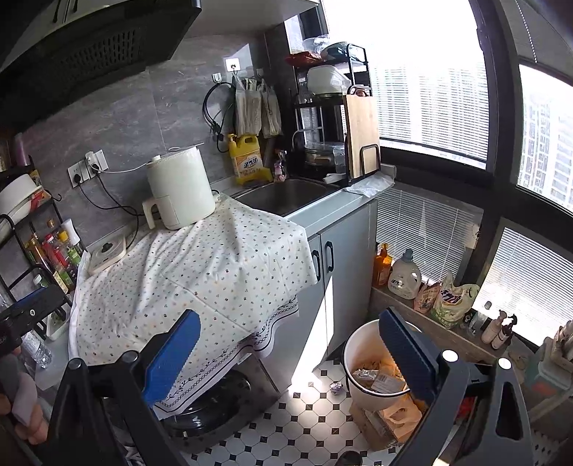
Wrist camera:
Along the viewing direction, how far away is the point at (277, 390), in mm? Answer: ~892 millimeters
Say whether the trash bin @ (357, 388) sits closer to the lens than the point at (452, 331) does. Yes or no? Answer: Yes
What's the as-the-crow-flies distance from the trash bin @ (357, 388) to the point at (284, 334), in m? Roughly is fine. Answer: ~0.37 meters
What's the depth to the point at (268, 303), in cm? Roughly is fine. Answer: ~58 centimeters
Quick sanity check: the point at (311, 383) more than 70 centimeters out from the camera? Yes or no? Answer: Yes
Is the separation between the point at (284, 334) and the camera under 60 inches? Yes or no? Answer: Yes
